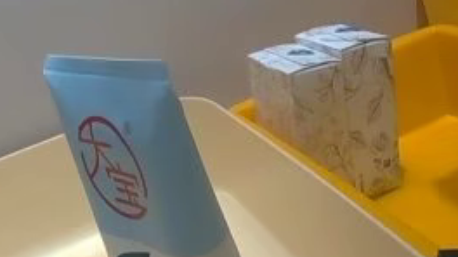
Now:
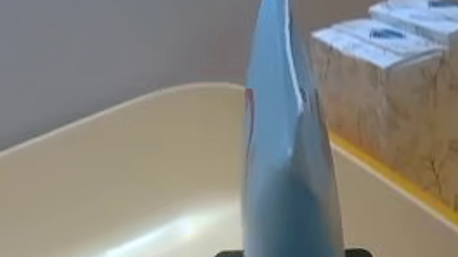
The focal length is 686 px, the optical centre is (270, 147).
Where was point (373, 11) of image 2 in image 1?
[298, 37]
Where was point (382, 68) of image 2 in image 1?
[287, 74]
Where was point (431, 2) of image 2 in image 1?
[338, 29]
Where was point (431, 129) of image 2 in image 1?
[332, 122]
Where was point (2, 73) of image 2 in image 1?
[19, 91]
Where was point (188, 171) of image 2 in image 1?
hidden
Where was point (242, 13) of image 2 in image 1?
[205, 45]
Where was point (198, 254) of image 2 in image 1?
hidden
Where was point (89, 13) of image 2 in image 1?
[85, 45]
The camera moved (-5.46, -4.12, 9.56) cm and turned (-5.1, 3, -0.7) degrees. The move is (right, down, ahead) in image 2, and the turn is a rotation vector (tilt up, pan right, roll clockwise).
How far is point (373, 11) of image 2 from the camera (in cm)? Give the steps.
Same point in image 1: (298, 37)
Lens distortion: small
Corrected for the turn = (298, 37) rotated by (5.1, -3, 0.7) degrees = (264, -26)
Shift in x = 264 - 373 = -109 px
Pixels from centre = 264 - 270 = -6 px
Depth = (focal length * move right - pixels from centre * move ahead) / shift = (686 * (-5.46) - (-6) * 9.56) / (-109) = (-3745.56 - (-57.36)) / (-109) = -3688.2 / (-109) = 33.8 cm
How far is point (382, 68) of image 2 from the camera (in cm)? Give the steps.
Same point in image 1: (287, 74)
Lens distortion: small
Corrected for the turn = (287, 74) rotated by (5.1, -3, 0.7) degrees = (252, 11)
Shift in x = 252 - 382 = -130 px
Pixels from centre = 252 - 270 = -18 px
Depth = (focal length * move right - pixels from centre * move ahead) / shift = (686 * (-5.46) - (-18) * 9.56) / (-130) = (-3745.56 - (-172.08)) / (-130) = -3573.48 / (-130) = 27.5 cm
